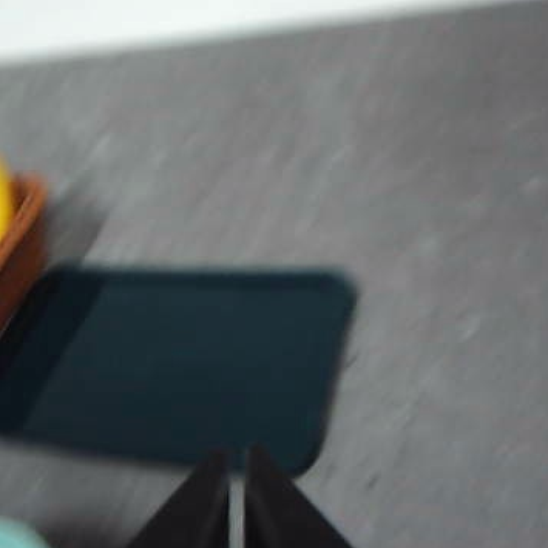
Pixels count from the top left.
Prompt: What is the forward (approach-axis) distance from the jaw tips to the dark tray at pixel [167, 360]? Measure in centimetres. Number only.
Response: 32.7

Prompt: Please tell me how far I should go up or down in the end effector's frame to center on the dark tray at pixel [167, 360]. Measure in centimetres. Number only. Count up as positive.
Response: -13.7

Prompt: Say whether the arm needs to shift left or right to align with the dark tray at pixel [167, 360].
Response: left

